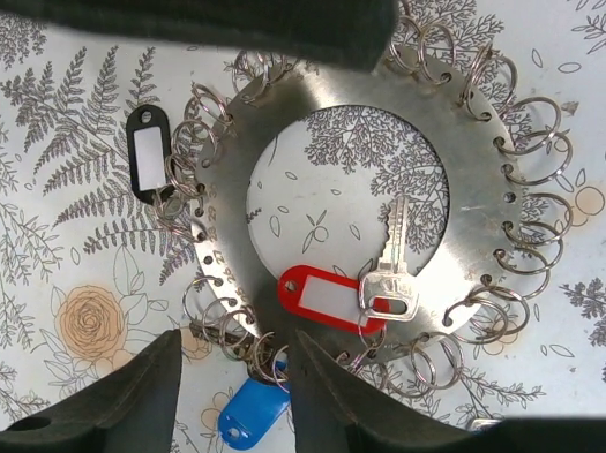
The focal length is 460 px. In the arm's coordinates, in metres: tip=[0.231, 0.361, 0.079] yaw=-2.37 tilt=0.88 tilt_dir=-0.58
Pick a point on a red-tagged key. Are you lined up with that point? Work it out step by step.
Red-tagged key: at (318, 294)
Going straight down, the gripper lands at: (269, 320)
Offset right in the picture ≈ 0.022 m
Offset up in the picture ≈ 0.013 m
Picture right, in the arm's axes = (cos(yaw), sin(yaw)) = (cos(-2.37), sin(-2.37)) = (-0.717, -0.697)
Picture up, in the arm's axes = (-sin(yaw), cos(yaw)) = (0.697, -0.717)
Move = offset right * picture right + offset up * picture up = 0.022 * (-0.717, -0.697) + 0.013 * (0.697, -0.717) = (-0.007, -0.025) m
New position = tip + move = (0.231, 0.361) + (-0.007, -0.025) = (0.224, 0.336) m
Length of the move = sqrt((-0.007)^2 + (-0.025)^2) = 0.026 m
Lined up (within 0.02 m)? 0.026 >= 0.02, so no
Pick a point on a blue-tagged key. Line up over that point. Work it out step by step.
Blue-tagged key: at (257, 404)
Going straight down, the gripper lands at: (269, 320)
Offset right in the picture ≈ -0.005 m
Offset up in the picture ≈ -0.038 m
Picture right, in the arm's axes = (cos(yaw), sin(yaw)) = (cos(-2.37), sin(-2.37)) = (-0.717, -0.697)
Picture up, in the arm's axes = (-sin(yaw), cos(yaw)) = (0.697, -0.717)
Move = offset right * picture right + offset up * picture up = -0.005 * (-0.717, -0.697) + (-0.038) * (0.697, -0.717) = (-0.023, 0.031) m
New position = tip + move = (0.231, 0.361) + (-0.023, 0.031) = (0.208, 0.392) m
Length of the move = sqrt((-0.023)^2 + 0.031^2) = 0.039 m
Already lined up (within 0.02 m)? 0.039 >= 0.02, so no
